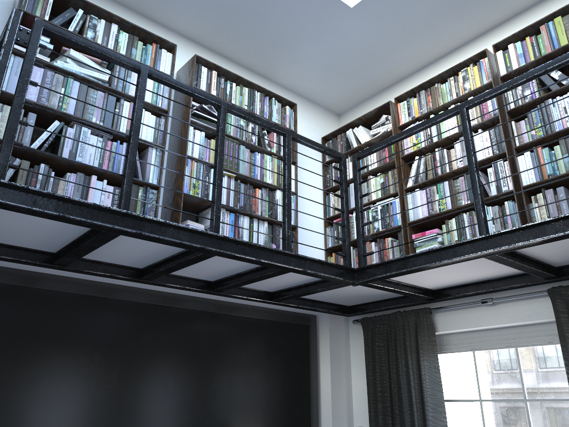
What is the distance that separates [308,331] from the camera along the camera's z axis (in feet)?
13.7

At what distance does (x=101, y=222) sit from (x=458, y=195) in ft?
8.12

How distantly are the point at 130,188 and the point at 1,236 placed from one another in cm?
81

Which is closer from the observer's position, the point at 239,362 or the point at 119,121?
the point at 119,121

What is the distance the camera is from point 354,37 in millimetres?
4117

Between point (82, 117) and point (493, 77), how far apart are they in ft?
9.32

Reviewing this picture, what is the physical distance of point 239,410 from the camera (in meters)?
3.54

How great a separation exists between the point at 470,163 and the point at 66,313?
2.53 m

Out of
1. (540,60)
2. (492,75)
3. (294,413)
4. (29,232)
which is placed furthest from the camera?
(294,413)

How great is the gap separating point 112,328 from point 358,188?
1856 mm

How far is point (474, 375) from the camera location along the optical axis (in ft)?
11.6

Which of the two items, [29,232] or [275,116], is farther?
[275,116]

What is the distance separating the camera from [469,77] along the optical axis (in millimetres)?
3745

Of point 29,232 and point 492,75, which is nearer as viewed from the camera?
point 29,232

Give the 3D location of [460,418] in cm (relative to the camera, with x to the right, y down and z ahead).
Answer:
(126, 161, 353)

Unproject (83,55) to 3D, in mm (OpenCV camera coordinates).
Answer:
(-1272, -870, 3110)

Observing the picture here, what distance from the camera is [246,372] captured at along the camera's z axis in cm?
367

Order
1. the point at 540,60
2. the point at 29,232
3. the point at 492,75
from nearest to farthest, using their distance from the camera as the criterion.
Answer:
the point at 29,232
the point at 540,60
the point at 492,75

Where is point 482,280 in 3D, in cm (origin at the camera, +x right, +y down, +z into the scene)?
(138, 60, 343)

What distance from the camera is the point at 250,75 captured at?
4.50 metres

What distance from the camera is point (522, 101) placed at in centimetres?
335

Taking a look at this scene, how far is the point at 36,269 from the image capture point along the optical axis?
288 centimetres

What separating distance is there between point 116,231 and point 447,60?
3277 millimetres
